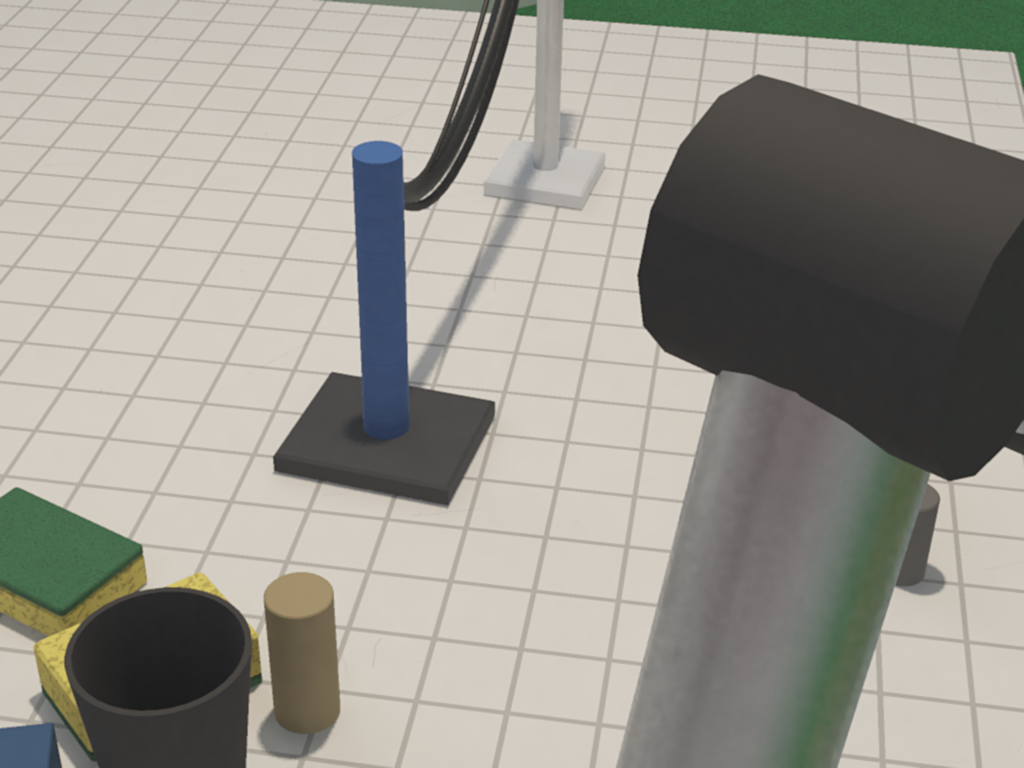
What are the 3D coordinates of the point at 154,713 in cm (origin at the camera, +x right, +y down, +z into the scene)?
(-15.0, 13.8, 69.4)

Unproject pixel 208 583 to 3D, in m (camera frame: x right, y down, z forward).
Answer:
(-0.162, 0.106, 0.880)

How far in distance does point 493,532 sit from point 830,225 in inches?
23.20

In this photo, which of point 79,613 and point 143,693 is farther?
point 79,613

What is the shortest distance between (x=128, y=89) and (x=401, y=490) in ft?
2.11

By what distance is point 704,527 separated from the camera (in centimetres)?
45.5

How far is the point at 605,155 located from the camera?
138.2 cm

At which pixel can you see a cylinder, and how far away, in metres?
(302,652), 0.806 metres

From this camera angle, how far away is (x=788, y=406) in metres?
0.43

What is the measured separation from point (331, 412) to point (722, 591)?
0.62 meters

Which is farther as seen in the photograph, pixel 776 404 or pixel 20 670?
pixel 20 670

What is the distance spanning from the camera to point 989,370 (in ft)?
1.35

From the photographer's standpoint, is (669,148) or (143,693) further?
(669,148)

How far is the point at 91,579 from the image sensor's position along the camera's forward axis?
2.928ft

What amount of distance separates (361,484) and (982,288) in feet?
2.15

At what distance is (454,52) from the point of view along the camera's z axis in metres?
1.55

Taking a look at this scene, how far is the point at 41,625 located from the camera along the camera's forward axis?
890mm

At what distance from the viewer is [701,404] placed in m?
1.08
